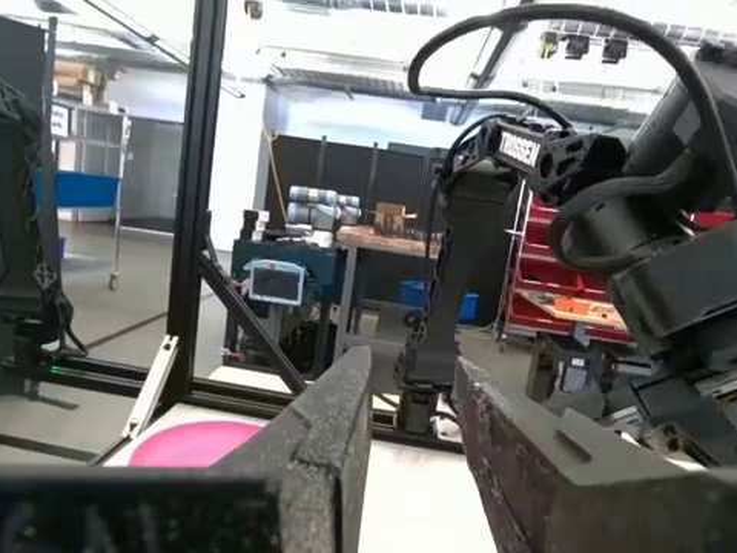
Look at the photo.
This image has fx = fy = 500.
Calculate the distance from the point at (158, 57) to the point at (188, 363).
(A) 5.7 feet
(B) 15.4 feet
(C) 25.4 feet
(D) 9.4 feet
(B)
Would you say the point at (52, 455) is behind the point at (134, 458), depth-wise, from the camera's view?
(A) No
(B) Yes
(B)
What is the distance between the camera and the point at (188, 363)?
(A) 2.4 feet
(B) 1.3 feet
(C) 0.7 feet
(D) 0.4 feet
(A)
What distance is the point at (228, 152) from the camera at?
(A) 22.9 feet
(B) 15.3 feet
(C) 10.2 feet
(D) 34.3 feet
(B)
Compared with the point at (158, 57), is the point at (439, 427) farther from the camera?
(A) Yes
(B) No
(B)
